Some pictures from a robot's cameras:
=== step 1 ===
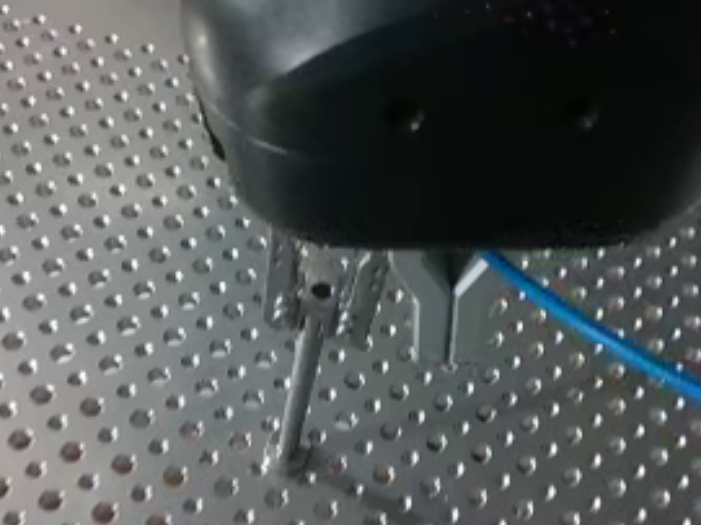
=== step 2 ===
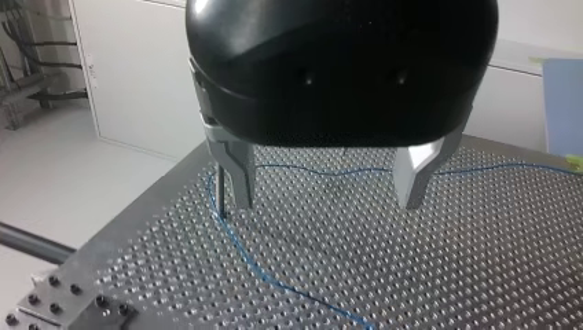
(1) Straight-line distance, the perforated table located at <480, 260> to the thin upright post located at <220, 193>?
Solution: Approximately 39 cm.
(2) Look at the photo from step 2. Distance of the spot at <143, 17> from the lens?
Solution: The camera is 157 cm from the spot at <143, 17>.
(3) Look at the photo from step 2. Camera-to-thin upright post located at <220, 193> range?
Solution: The depth is 60 cm.
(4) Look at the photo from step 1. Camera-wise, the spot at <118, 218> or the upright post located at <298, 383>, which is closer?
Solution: I'd say the upright post located at <298, 383>.
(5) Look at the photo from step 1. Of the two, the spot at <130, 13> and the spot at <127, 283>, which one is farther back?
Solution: The more distant is the spot at <130, 13>.
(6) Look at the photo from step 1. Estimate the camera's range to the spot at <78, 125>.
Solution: It's about 40 cm away.
